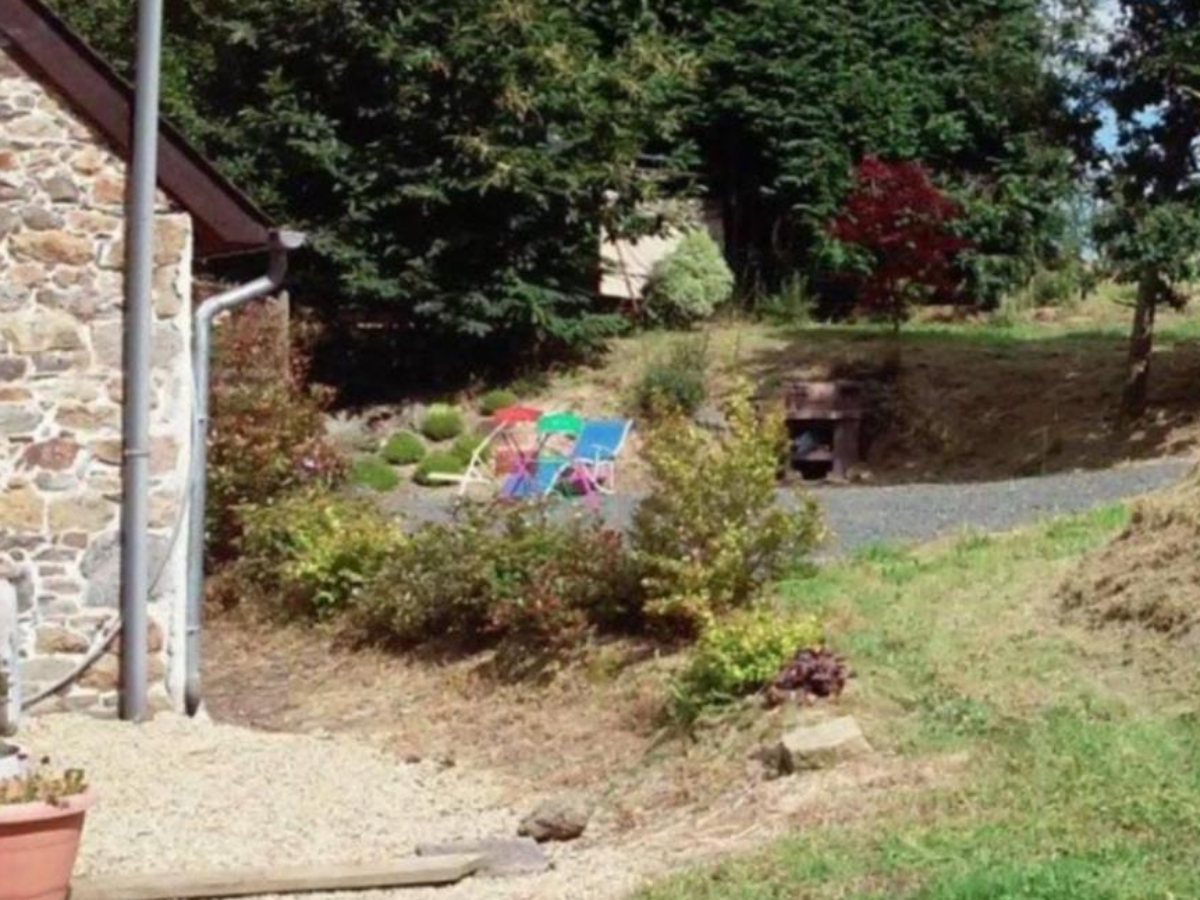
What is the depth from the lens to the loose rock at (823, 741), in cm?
699.6
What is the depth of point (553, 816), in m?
7.043
